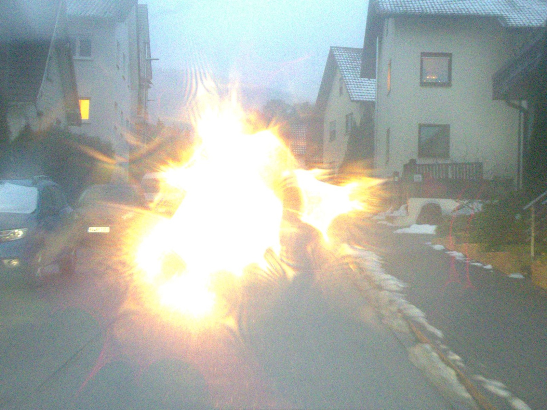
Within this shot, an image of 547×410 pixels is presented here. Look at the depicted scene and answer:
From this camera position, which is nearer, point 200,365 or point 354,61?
point 200,365

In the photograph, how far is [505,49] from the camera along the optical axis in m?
45.2

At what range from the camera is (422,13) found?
147 ft

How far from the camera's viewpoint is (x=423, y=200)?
3644 cm

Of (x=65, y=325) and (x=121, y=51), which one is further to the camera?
(x=121, y=51)

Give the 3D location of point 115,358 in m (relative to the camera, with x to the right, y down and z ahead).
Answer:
(-1.34, 1.30, 9.96)

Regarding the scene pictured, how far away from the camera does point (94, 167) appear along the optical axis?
4283cm

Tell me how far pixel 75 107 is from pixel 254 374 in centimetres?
3918

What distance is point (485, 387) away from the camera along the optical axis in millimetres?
8437

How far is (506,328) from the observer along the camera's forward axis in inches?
466

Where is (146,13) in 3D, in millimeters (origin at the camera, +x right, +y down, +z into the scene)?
(-6630, -9919, 61058)

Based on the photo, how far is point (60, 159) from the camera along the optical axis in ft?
130

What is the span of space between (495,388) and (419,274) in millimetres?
10487

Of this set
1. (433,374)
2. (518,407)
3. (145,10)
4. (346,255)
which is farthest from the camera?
(145,10)

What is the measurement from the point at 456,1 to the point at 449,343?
123ft

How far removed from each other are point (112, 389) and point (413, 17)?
38192mm

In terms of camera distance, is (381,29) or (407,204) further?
(381,29)

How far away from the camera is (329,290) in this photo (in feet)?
55.4

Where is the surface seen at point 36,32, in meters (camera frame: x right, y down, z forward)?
(-8.76, -6.32, 43.36)

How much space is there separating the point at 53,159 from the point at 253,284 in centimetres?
2254

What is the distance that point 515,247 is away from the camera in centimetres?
1950

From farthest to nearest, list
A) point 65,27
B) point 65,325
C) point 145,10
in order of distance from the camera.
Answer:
1. point 145,10
2. point 65,27
3. point 65,325

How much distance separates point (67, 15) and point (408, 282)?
29.9 metres
